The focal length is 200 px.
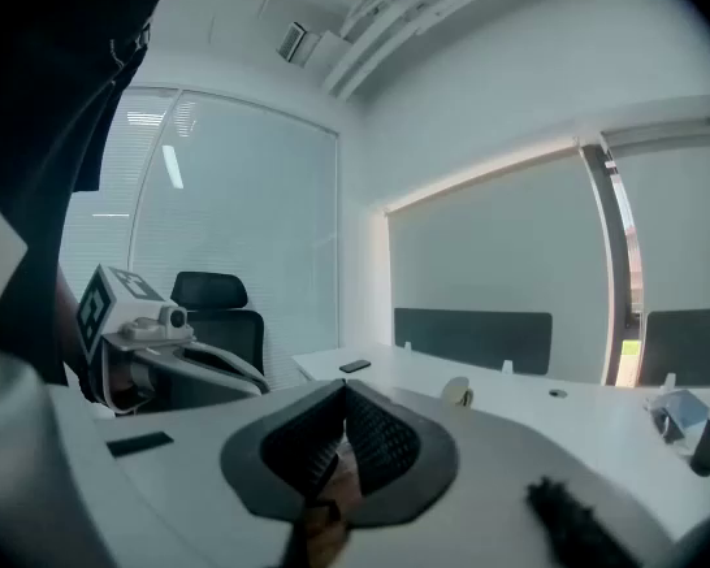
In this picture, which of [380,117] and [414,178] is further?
[380,117]

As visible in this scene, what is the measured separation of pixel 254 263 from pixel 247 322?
0.315 metres

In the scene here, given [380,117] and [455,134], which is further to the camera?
[380,117]

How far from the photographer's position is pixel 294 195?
3.534ft

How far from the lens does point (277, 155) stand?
3.307ft

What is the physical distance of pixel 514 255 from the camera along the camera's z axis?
2.551 feet

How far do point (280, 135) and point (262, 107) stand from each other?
0.272m

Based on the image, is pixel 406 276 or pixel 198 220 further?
pixel 406 276

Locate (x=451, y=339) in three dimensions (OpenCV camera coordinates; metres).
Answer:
(0.452, 0.261, 0.852)

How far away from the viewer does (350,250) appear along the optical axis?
1.278m

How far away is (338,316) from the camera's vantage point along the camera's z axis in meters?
1.226

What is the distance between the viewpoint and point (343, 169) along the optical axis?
1260 millimetres

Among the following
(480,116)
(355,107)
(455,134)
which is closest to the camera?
(480,116)

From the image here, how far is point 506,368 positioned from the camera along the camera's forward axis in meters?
0.633

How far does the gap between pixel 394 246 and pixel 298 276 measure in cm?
73.8

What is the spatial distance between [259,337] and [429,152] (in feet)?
4.659

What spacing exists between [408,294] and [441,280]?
0.262 m

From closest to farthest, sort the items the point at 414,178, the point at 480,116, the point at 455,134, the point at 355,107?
1. the point at 480,116
2. the point at 455,134
3. the point at 414,178
4. the point at 355,107

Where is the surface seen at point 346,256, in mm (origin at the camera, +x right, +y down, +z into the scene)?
(-54, -178, 1265)

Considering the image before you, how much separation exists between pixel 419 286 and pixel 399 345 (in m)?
0.391

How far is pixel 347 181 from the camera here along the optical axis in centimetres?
127.7

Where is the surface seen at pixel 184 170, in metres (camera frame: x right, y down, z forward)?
(-0.883, -0.586, 0.726)

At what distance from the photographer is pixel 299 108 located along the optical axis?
3.483 ft
